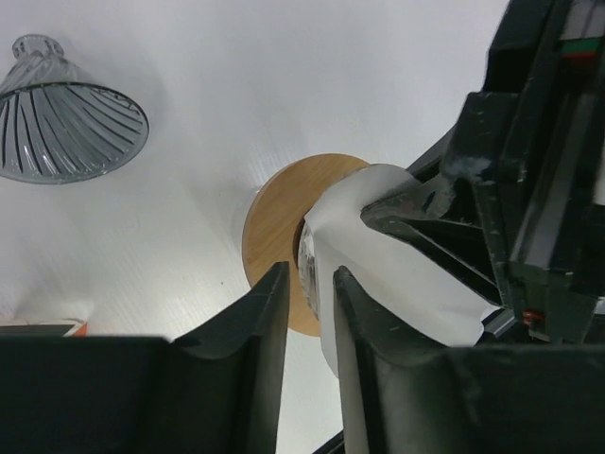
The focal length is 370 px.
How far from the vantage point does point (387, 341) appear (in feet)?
0.245

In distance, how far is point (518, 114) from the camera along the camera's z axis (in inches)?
2.98

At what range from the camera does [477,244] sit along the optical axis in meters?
0.143

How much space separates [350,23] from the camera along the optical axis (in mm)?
397

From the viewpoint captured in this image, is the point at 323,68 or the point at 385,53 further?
the point at 385,53

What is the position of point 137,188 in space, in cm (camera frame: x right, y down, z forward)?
(-14.9, -3.4, 32.2)

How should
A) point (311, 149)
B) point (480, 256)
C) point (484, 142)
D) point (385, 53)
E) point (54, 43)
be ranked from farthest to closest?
point (385, 53)
point (311, 149)
point (54, 43)
point (480, 256)
point (484, 142)

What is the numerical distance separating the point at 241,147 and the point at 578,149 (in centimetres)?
31.4

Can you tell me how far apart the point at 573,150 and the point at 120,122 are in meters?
0.330

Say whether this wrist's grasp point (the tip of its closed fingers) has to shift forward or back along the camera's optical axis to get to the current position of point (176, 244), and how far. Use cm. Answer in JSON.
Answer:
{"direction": "forward", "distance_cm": 18.8}

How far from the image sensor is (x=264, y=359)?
8.4 cm

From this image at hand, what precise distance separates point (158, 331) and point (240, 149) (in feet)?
0.608

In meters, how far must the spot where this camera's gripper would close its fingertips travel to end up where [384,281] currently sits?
0.053

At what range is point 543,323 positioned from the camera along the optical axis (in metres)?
0.123

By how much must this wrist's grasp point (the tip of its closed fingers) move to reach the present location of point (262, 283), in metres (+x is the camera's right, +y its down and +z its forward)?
(-0.015, -0.001, -0.030)

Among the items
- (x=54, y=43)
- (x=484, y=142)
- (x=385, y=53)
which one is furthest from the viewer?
(x=385, y=53)

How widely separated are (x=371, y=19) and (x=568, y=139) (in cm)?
39.5

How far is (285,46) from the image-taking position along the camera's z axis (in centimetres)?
36.9

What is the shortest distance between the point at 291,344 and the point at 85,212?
0.761ft

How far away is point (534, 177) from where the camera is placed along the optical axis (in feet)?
0.255

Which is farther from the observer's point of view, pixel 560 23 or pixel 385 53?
pixel 385 53

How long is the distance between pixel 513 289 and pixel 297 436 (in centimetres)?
35.9

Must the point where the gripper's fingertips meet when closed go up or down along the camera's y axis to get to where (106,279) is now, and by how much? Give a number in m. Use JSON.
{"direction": "down", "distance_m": 0.026}

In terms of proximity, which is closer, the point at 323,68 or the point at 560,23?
the point at 560,23

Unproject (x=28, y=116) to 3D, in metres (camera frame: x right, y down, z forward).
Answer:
(-0.217, -0.086, 0.285)

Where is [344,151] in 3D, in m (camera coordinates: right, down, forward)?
(0.040, -0.082, 0.402)

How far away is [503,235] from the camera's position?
96 mm
